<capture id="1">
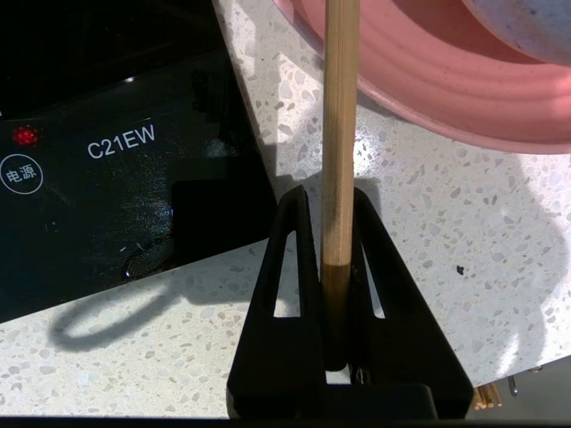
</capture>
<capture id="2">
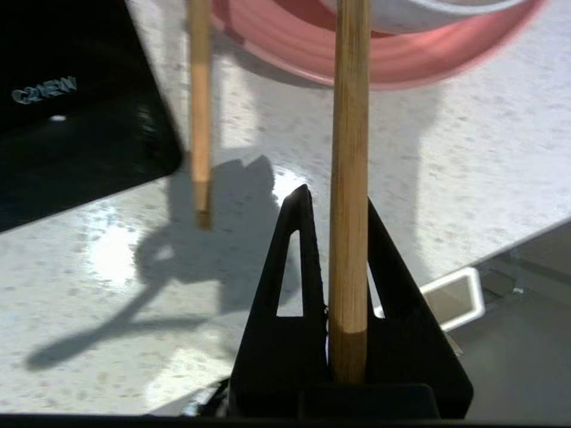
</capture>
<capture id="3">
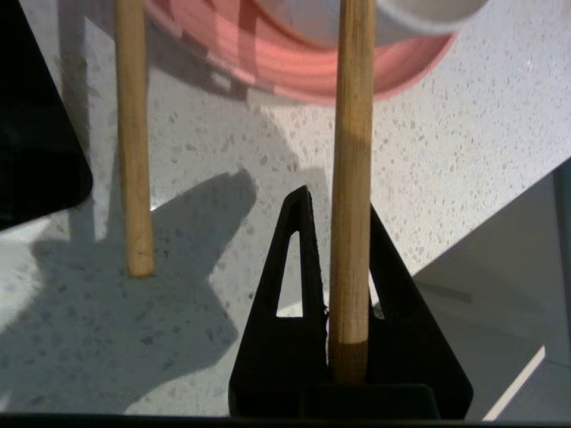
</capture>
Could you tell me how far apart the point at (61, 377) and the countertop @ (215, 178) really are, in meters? 0.083 m
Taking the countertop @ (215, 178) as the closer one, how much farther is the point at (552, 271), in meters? 0.347 m
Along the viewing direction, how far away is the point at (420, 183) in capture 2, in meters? 0.193 m
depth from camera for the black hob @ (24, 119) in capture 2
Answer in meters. 0.143 m
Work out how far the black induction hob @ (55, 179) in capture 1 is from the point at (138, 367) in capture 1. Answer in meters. 0.077 m
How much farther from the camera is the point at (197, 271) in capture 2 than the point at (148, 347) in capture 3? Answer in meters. 0.037 m
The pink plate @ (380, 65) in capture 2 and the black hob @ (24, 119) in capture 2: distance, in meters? 0.142 m
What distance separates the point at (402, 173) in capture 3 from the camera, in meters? 0.204 m
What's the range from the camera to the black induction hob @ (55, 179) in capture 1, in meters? 0.119 m
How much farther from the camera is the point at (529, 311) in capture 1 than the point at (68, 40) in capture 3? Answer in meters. 0.038 m
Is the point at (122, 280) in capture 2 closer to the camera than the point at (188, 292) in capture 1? no
